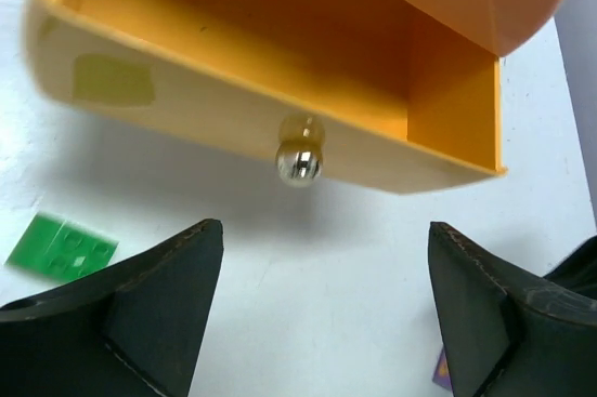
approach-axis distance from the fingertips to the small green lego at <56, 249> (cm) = 4
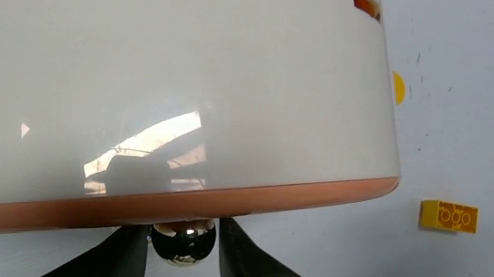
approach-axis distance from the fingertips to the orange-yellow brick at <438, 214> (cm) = 16
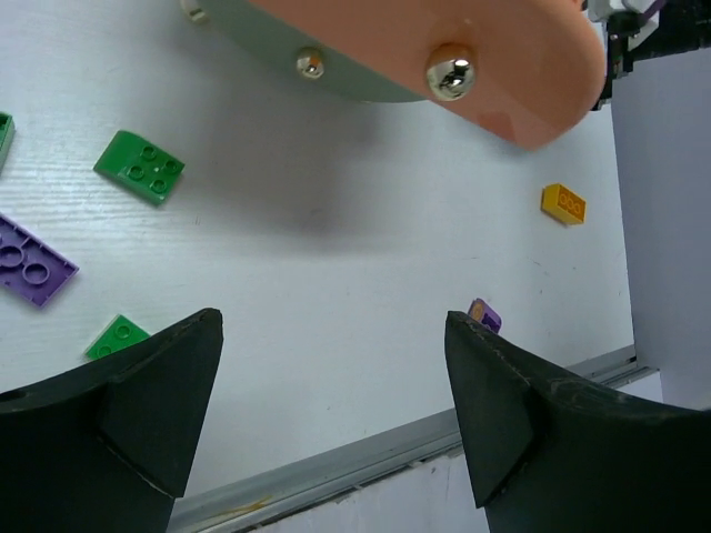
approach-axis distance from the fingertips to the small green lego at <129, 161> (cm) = 15
